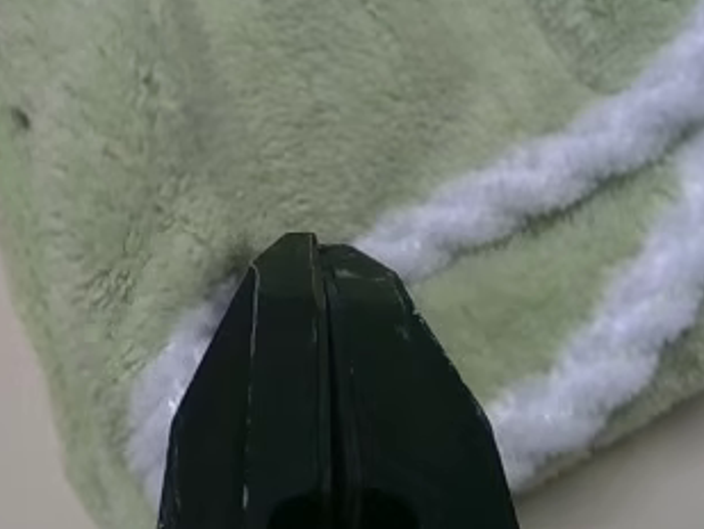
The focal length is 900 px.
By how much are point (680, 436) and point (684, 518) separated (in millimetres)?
12

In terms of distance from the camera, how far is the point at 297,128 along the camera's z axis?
11.8cm

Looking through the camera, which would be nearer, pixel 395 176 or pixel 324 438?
pixel 324 438

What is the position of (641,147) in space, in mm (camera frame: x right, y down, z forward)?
(36, -15, 117)

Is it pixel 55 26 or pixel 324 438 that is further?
pixel 55 26

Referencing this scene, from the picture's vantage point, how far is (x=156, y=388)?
4.37 inches

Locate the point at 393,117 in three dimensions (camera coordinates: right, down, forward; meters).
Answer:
(0.005, -0.019, 0.118)

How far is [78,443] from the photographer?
4.63 inches

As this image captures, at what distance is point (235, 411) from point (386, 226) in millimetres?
38

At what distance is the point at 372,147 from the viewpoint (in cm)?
11.8

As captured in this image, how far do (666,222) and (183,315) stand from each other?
0.061 metres

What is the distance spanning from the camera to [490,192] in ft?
0.380

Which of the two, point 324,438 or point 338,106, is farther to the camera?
point 338,106

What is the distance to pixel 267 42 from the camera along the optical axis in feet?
0.391

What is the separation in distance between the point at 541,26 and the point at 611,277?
3.4 centimetres

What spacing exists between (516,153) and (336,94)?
2.4 cm

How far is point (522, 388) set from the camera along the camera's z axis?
113mm

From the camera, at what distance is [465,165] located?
0.386ft

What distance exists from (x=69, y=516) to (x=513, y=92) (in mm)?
83

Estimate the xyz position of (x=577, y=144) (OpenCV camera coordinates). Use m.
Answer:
(0.028, -0.015, 0.116)

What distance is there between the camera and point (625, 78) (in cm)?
11.9
